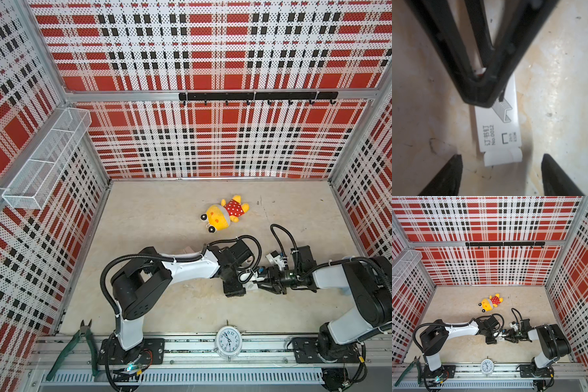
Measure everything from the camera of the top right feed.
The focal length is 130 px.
Along its own axes, the gripper should go toward the white staple box at 497,129 by 0.001 metres to the left and 0.020 metres up.
From where the picture was taken, the white staple box at 497,129 is about 0.094 metres away.
